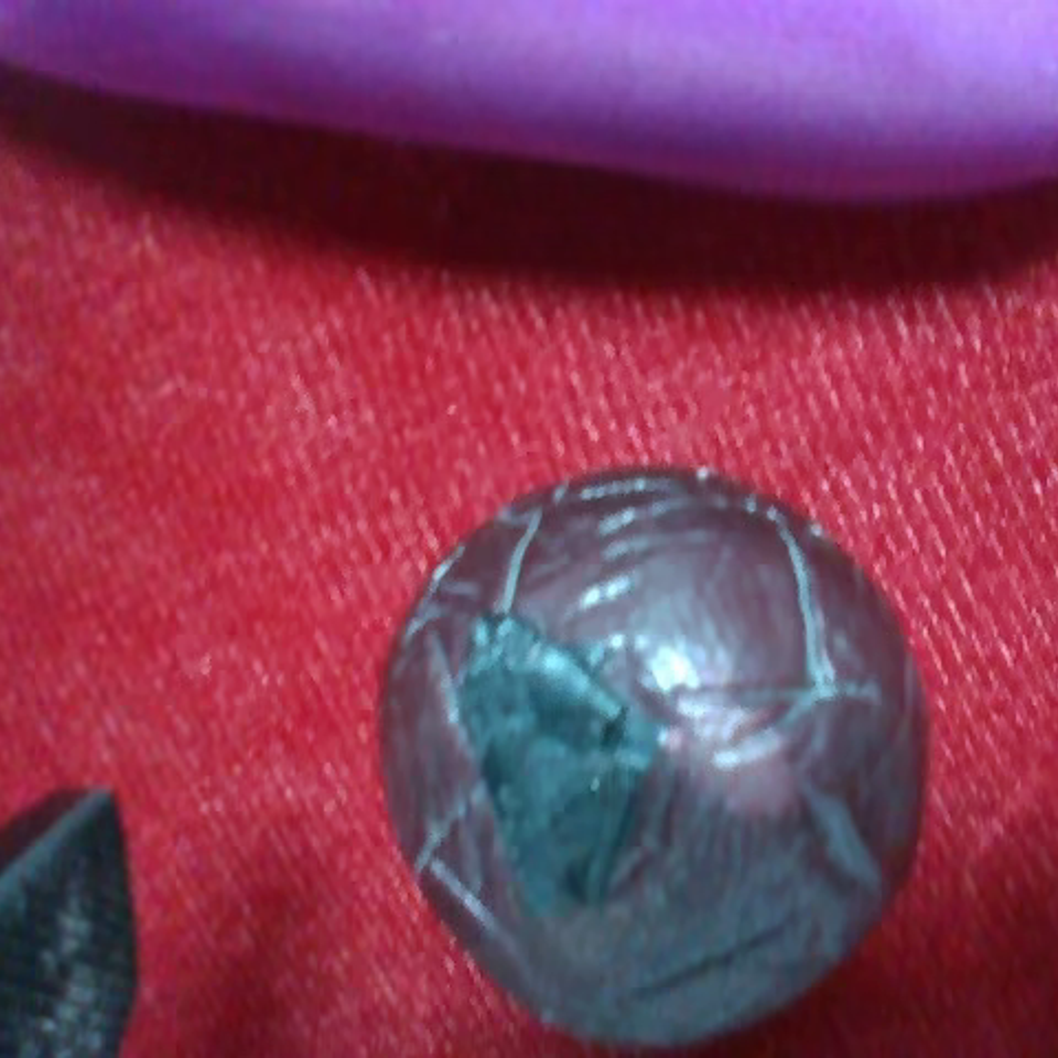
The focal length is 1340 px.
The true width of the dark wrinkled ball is 5 centimetres.
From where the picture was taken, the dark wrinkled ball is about 12 centimetres away.
